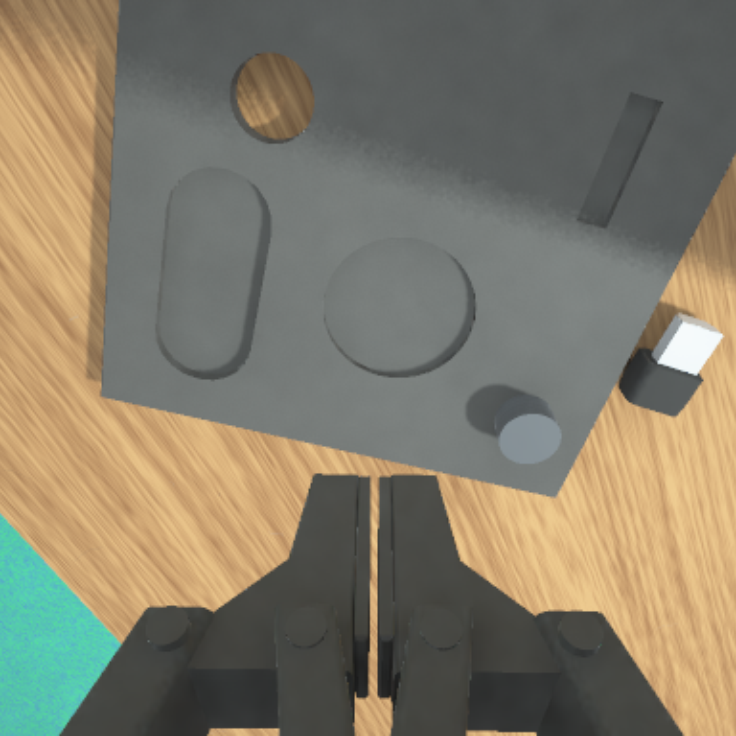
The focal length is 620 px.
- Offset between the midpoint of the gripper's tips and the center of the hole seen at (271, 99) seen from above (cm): 5.5
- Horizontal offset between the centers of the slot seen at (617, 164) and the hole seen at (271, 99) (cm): 10.9
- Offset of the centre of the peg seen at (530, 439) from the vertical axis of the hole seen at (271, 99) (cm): 14.6
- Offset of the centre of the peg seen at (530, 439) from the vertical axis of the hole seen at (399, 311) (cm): 6.7
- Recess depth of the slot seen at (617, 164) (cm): 0.3
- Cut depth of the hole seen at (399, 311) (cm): 0.3
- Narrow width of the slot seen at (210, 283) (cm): 3.5
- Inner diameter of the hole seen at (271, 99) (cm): 2.6
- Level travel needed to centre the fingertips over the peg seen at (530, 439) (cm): 9.0
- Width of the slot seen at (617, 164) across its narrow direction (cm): 1.1
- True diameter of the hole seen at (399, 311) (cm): 5.5
